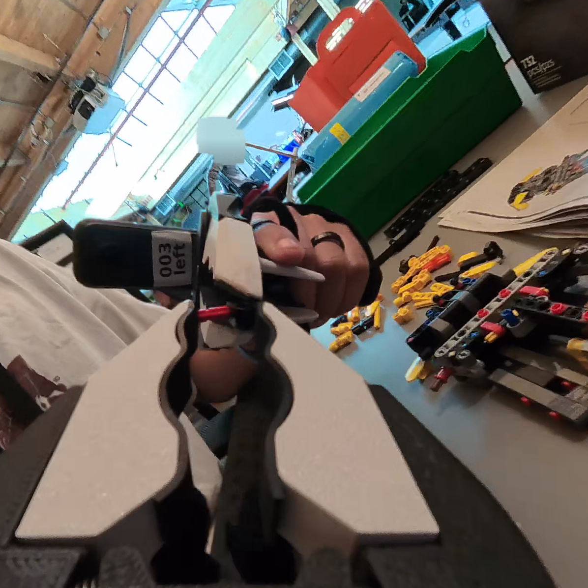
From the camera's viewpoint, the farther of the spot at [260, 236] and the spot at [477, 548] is the spot at [260, 236].
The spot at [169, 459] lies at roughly 6.9cm from the camera.
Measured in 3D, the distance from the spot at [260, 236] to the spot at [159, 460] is 15.9cm.
